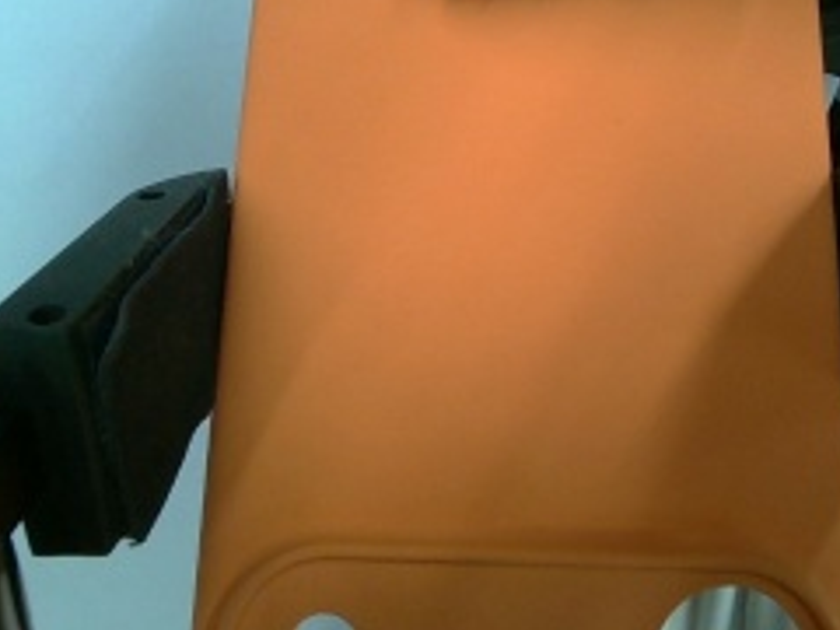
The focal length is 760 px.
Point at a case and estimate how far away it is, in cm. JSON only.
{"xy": [526, 145], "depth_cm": 8.8}
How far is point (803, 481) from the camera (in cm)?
8.2
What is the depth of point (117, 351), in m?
0.065
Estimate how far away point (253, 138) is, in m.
0.089
